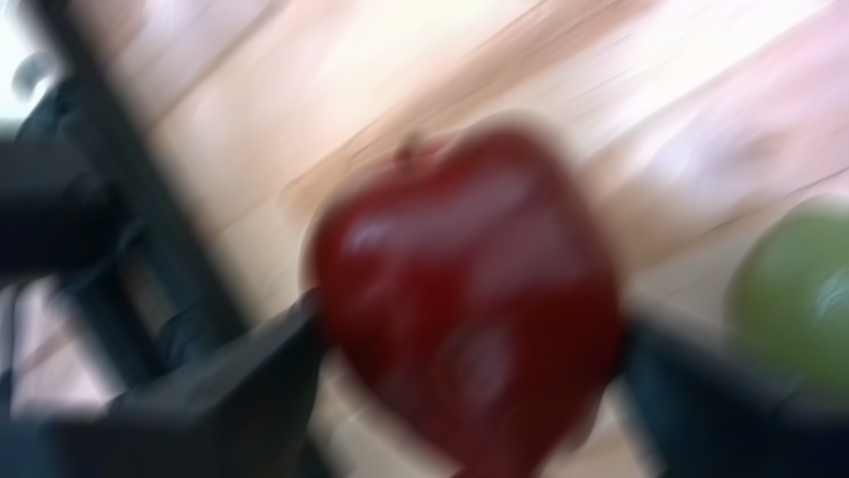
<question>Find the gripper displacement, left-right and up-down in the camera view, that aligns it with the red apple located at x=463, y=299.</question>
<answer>3 mm left and 18 mm up.</answer>
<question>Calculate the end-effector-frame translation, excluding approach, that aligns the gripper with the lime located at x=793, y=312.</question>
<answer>69 mm right and 10 mm up.</answer>
